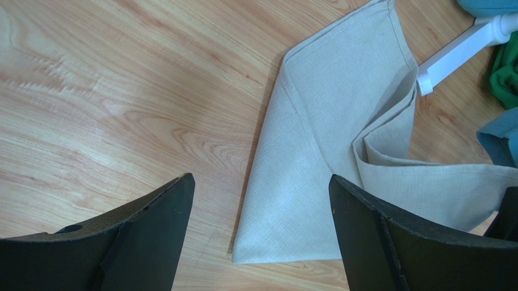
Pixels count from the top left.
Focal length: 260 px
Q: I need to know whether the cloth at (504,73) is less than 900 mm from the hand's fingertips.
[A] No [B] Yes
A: B
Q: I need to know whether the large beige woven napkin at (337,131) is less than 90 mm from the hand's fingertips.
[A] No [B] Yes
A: A
